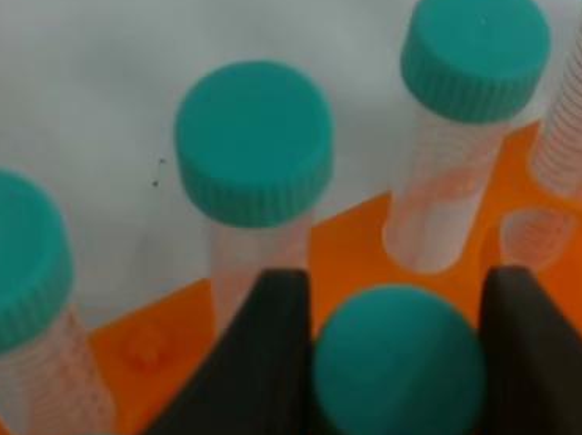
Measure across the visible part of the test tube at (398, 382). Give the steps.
Physical size ≈ 1.9 cm
Opposite edges: (312, 382), (483, 382)
Size in pixels = 483 − 312 = 171 px
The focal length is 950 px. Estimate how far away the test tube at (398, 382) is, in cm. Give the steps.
Distance = focal length × physical size ÷ size in pixels = 950 × 1.9 ÷ 171 = 10.6 cm
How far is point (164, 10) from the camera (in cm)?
32.6
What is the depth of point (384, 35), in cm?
33.3
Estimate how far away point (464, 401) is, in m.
0.106
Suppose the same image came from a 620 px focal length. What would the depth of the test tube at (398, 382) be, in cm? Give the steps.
Distance = focal length × physical size ÷ size in pixels = 620 × 1.9 ÷ 171 = 6.9 cm
